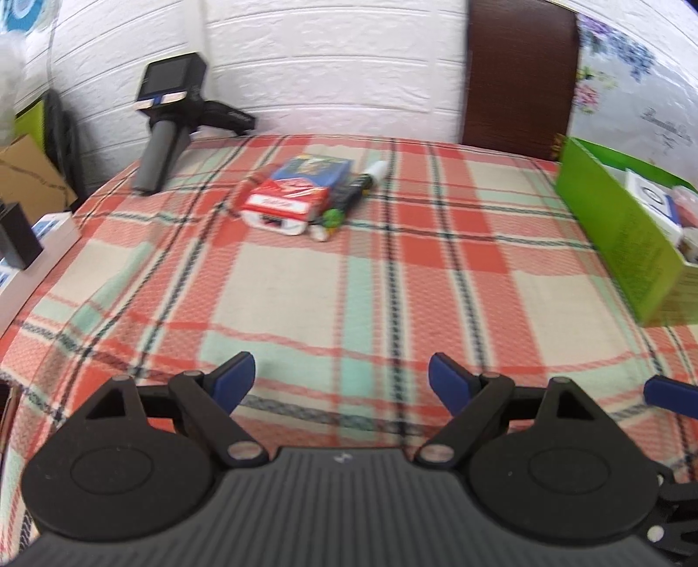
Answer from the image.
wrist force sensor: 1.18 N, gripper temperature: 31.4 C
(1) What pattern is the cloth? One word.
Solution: Plaid
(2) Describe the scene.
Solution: A surface covered in red, white and green plaid cloth stands against a white brick-pattern wall. A small red and blue pack lies on it beside a dark stick-like item, with a black and grey device behind on the left and an open green box on the right. Black gripper parts with blue tips show along the bottom.
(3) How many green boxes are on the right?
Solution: Just one
(4) Find the distance between the plaid-covered table seen at (x=349, y=279) and the camera. Tell me briefly.
Solution: 21.0 cm.
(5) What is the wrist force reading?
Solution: The wrist force sensor reads 1.18 N.
